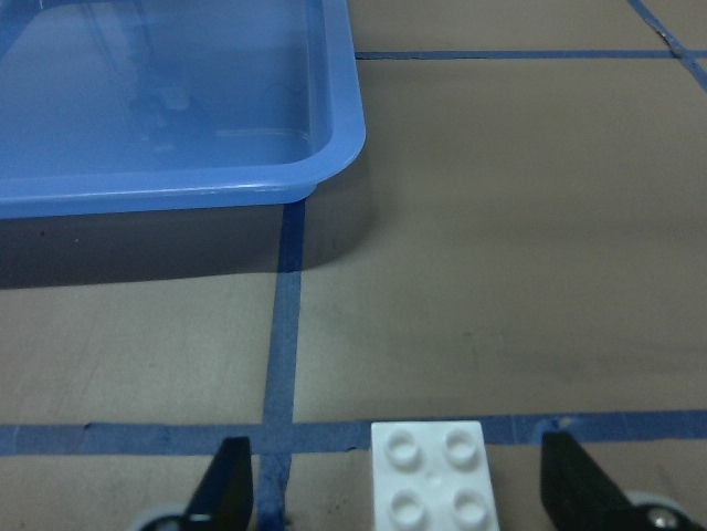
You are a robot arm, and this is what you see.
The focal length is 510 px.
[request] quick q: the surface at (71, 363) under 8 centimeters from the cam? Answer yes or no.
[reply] no
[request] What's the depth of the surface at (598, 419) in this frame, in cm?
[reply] The surface at (598, 419) appears at a camera distance of 16.8 centimeters.
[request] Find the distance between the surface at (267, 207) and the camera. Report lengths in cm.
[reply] Relative to the camera, the surface at (267, 207) sits at a depth of 23.5 centimeters.
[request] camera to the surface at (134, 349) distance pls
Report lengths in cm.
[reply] The estimated depth of the surface at (134, 349) from the camera is 18.7 centimeters.
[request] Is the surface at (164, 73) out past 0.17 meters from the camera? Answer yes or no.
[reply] yes
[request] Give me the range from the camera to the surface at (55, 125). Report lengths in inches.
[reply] The camera is separated from the surface at (55, 125) by 11.0 inches.
